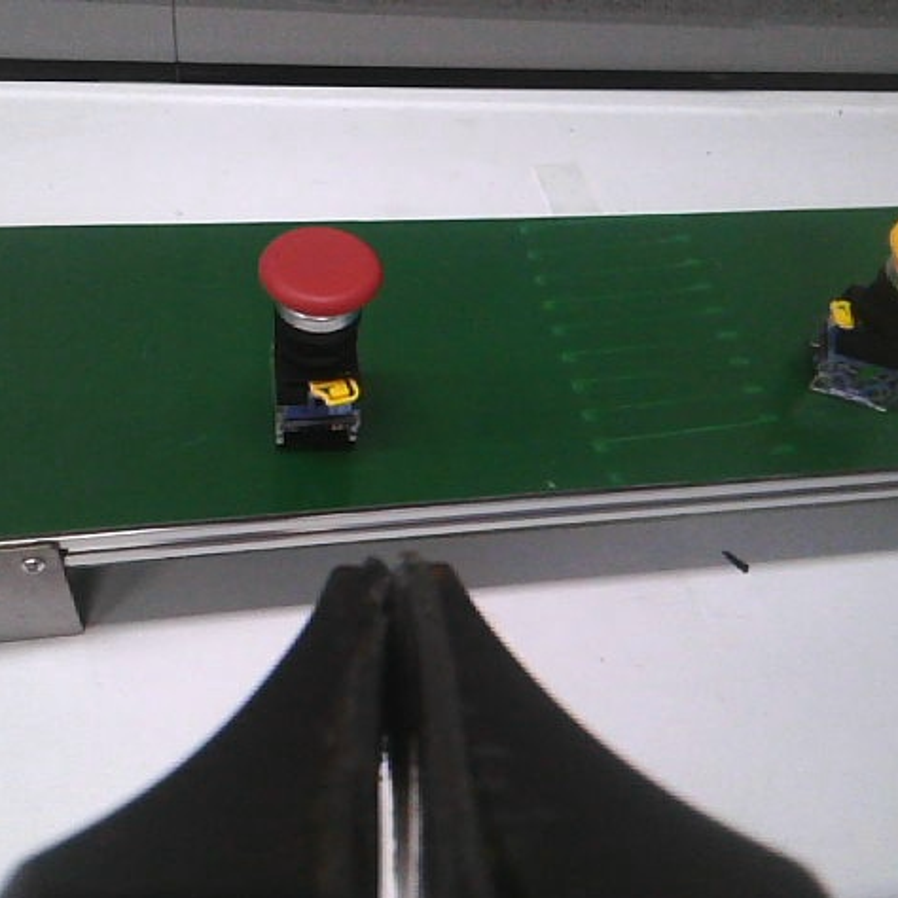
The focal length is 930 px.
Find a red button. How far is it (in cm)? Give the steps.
Pixel: (319, 269)
Endpoints: (260, 270), (381, 270)
Span in pixels = 381 - 260 = 121 px
Physical span ~ 3.9 cm
Depth = focal length * physical span / span in pixels = 930 * 3.9 / 121 = 30.0 cm
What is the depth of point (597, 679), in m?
0.374
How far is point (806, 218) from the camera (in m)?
0.453
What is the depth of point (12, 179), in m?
0.507
